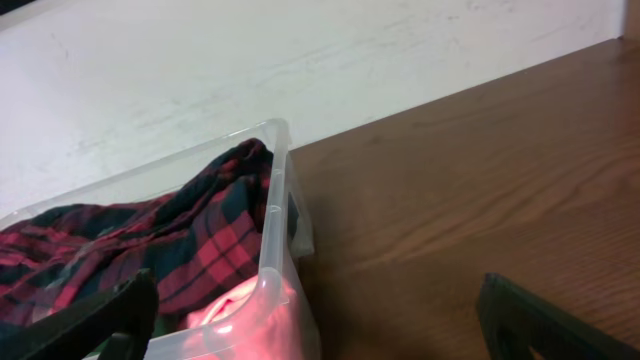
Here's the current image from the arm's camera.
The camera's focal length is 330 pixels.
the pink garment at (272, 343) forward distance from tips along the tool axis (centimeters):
5.1
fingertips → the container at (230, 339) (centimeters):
8.0
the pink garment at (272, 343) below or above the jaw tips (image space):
below
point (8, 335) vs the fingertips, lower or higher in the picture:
lower
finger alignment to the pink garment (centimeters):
left by 2.4, then down by 8.3
